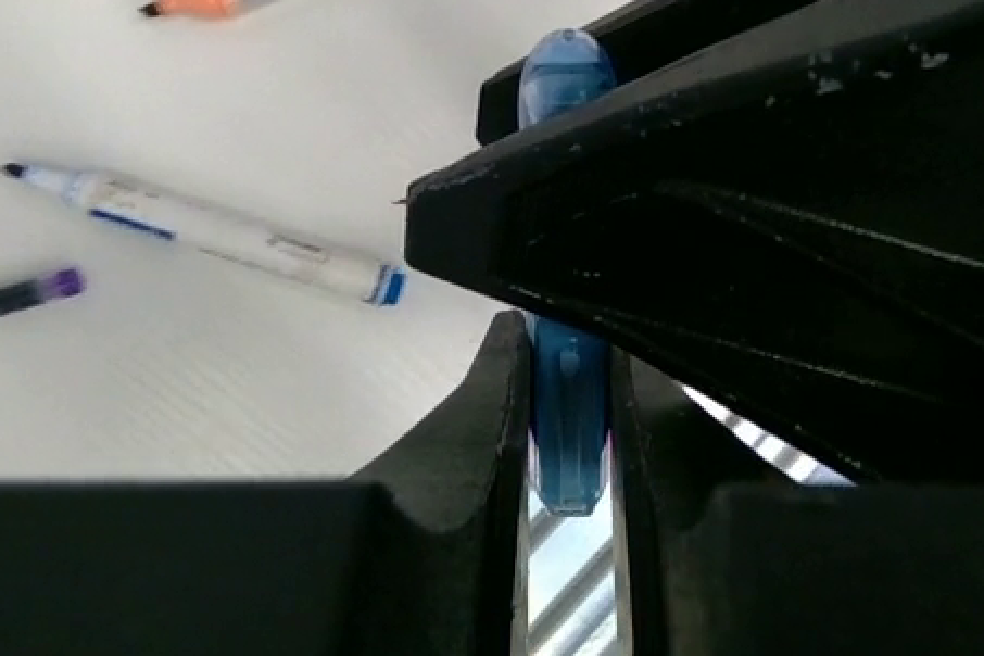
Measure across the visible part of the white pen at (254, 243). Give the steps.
Actual size ≈ 13.8 cm
Edge pixels: (8, 165), (401, 290)
Apparent size = sqrt((401 - 8)^2 + (290 - 165)^2) = 412 px
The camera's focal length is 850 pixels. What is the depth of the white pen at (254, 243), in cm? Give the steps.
Depth = focal length * actual size / apparent size = 850 * 13.8 / 412 = 28.5 cm
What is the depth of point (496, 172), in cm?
9.7
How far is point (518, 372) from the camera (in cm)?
11.3
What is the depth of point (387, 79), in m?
0.324
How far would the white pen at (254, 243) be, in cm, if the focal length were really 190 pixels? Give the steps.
Depth = focal length * actual size / apparent size = 190 * 13.8 / 412 = 6.4 cm
